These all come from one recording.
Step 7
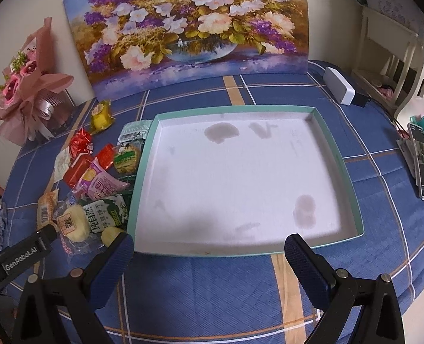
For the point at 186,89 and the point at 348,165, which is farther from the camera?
point at 186,89
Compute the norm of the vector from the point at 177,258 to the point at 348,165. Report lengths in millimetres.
302
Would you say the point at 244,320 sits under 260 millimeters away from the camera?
yes
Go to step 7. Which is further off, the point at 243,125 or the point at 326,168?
point at 243,125
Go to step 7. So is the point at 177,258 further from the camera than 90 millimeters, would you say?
yes
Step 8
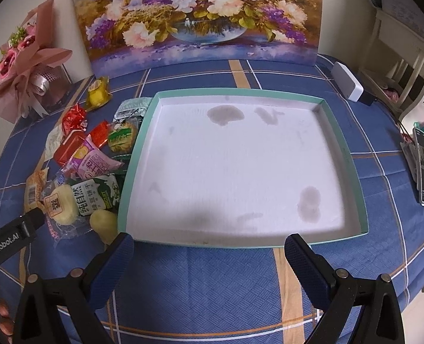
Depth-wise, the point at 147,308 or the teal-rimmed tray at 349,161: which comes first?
point at 147,308
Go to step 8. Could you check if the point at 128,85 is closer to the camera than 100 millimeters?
no
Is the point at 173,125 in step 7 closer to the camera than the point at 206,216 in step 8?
no
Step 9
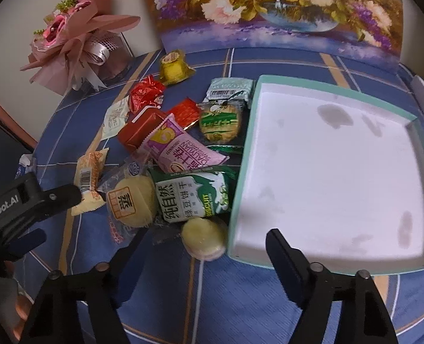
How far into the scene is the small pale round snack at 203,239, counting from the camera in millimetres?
146
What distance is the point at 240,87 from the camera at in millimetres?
225
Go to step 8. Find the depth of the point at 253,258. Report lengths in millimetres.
178
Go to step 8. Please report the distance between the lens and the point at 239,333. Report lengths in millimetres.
134
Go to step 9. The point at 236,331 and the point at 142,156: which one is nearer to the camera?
point at 236,331
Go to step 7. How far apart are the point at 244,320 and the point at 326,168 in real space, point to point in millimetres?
243
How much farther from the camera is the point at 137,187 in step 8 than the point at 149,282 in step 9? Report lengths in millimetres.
56
